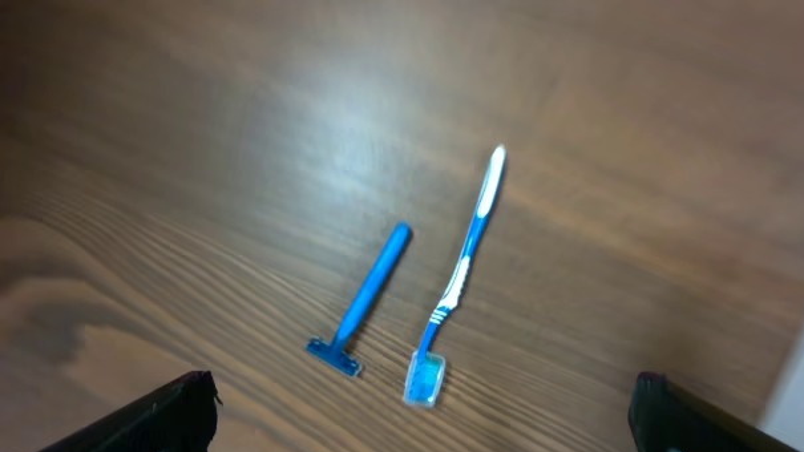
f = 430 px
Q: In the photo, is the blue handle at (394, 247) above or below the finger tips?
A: above
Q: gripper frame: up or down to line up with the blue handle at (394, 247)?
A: down
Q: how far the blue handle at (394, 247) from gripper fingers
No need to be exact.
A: 210mm
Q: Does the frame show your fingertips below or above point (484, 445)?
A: above
